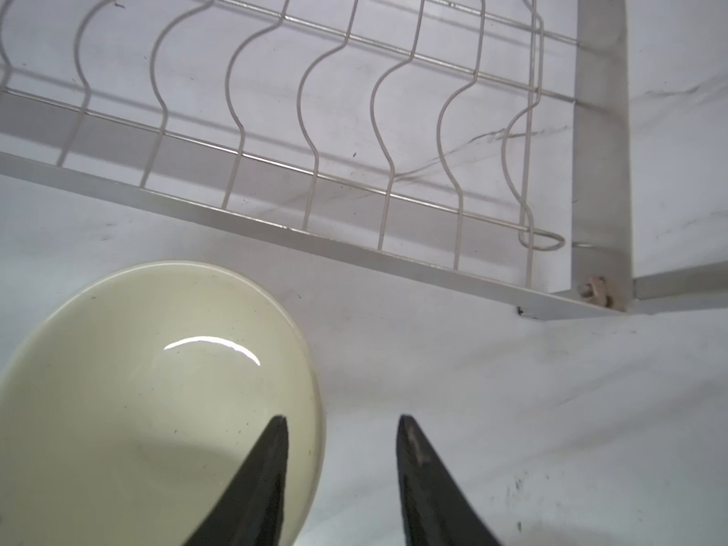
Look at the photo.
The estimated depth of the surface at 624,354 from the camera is 212 millimeters.
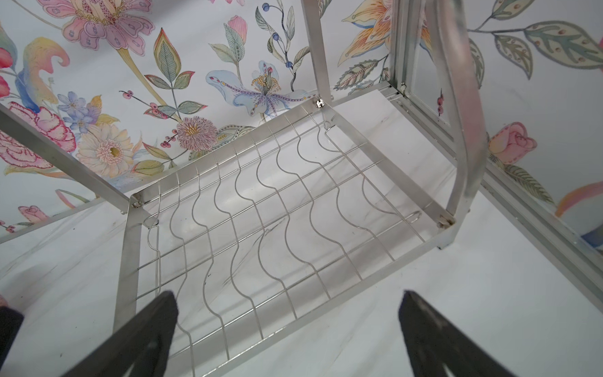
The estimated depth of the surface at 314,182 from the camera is 379 millimeters.
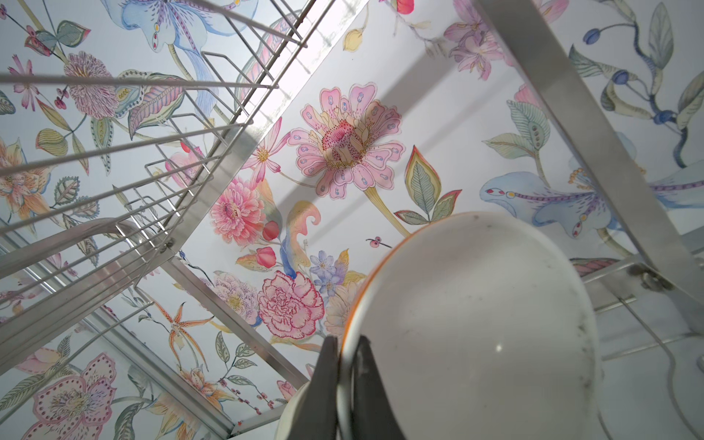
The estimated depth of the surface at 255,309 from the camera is 486 millimeters.
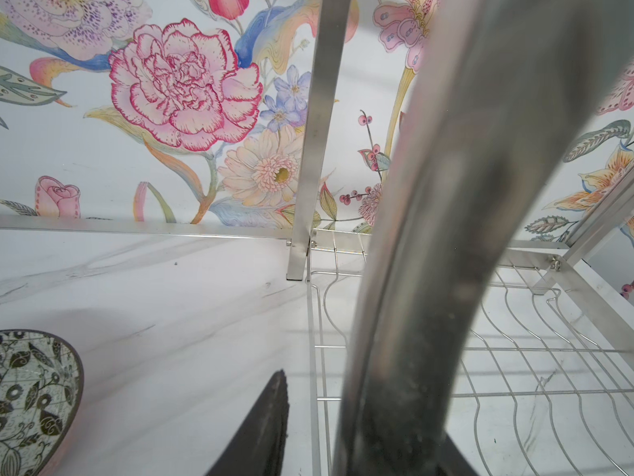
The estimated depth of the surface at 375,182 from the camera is 429 millimeters.
